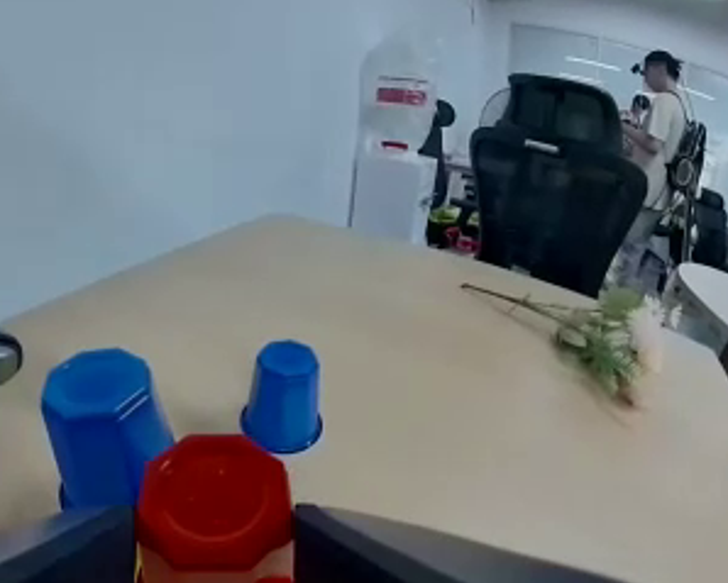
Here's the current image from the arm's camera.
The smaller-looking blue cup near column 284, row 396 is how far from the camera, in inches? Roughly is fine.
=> Somewhere near 11 inches.
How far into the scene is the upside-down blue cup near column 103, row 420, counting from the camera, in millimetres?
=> Somewhere near 103 millimetres.
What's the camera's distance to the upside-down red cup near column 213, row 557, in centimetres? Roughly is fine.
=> It's roughly 8 centimetres from the lens.
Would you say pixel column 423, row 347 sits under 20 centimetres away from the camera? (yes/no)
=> no
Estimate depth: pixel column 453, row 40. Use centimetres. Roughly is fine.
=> Maybe 277 centimetres.
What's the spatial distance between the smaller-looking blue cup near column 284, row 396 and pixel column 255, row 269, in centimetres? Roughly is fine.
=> Close to 37 centimetres.
